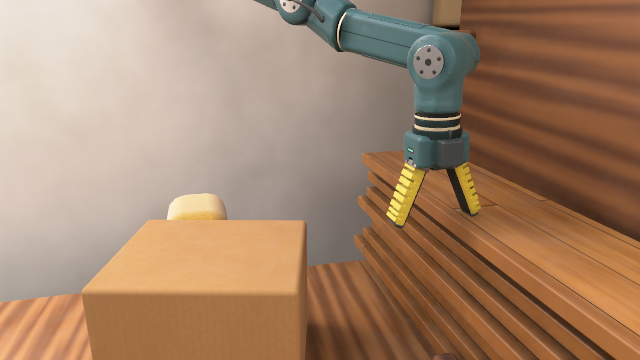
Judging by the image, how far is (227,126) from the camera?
1281 millimetres

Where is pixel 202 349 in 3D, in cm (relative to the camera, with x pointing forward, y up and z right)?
(66.5, -23.9, -16.6)

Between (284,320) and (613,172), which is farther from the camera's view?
(613,172)

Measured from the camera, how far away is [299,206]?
1.401 meters

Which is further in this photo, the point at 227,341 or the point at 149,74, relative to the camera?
the point at 149,74

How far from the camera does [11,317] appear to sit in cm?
96.1

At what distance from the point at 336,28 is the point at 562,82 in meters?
0.416

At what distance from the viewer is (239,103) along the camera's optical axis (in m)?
1.271

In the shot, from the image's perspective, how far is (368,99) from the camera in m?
1.357

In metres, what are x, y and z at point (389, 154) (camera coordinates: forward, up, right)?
(1.080, 0.058, 0.159)

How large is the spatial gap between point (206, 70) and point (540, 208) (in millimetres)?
868

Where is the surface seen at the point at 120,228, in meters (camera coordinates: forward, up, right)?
(1.290, -0.133, -0.546)

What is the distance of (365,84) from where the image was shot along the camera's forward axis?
52.85 inches

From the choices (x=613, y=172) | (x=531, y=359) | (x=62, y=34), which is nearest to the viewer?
(x=531, y=359)

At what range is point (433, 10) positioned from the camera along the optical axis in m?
1.327

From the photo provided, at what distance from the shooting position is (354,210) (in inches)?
57.06

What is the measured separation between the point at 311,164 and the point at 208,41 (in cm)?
43.7

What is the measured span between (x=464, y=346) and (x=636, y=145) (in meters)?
0.397

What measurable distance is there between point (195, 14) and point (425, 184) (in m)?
0.731

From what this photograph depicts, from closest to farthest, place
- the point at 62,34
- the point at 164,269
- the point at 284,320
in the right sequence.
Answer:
the point at 284,320, the point at 164,269, the point at 62,34

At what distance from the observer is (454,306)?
784 millimetres

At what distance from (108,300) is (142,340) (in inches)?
2.95

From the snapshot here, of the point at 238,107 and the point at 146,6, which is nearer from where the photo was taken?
the point at 146,6
